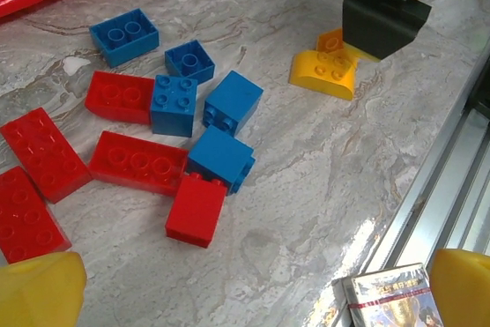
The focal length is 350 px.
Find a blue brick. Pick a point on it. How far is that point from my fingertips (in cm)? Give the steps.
Where the fingertips would meet: pixel (255, 270), depth ≈ 9.3 cm
Blue brick: pixel (126, 36), depth ≈ 29.8 cm
Ahead = object depth − fingertip depth = 29.8 − 9.3 = 20.5 cm
Right of the fingertips ≈ -10.9 cm
Down from the fingertips ≈ -12.5 cm
Total distance = √(ahead² + right² + down²) = √(20.5² + (-10.9)² + (-12.5)²) = 26.4 cm
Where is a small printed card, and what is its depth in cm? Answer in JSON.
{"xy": [397, 318], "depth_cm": 23.5}
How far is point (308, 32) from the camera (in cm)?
36.5
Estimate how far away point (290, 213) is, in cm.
27.4
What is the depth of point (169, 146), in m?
0.26
